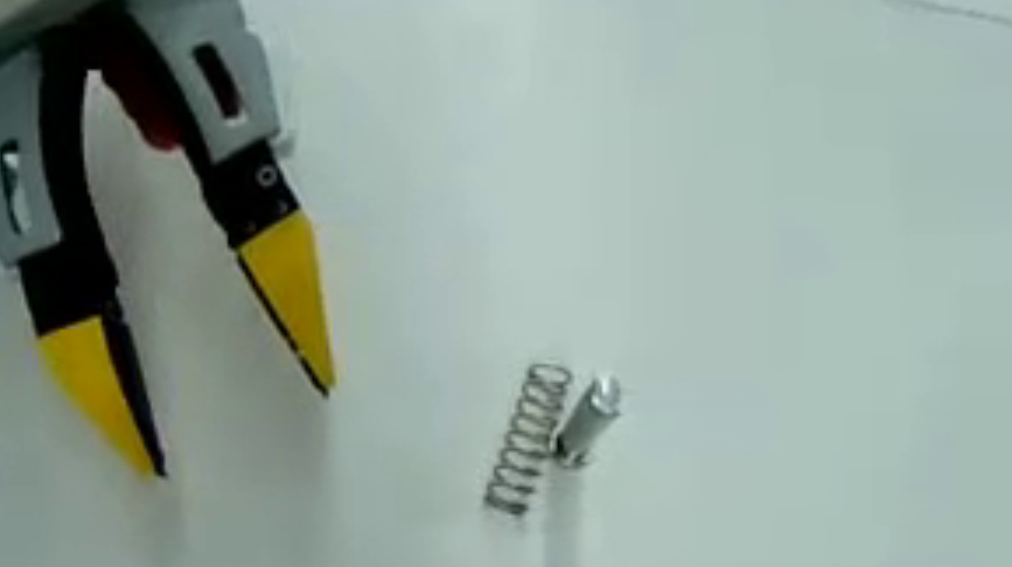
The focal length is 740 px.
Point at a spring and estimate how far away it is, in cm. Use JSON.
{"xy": [513, 484], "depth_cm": 24.5}
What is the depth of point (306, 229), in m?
0.185
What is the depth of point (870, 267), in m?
0.313
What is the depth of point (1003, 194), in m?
0.354
